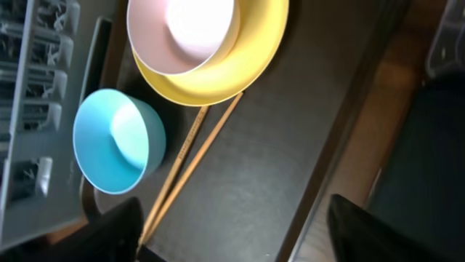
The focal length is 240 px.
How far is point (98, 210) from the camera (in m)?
0.346
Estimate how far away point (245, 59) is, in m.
0.241
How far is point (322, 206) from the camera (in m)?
0.228
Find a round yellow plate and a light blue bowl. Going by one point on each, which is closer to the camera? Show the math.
Round yellow plate: pixel (202, 87), depth ~ 26.3 cm
Light blue bowl: pixel (118, 131), depth ~ 31.7 cm
Comparison: 26.3 < 31.7
Closer to the camera: round yellow plate
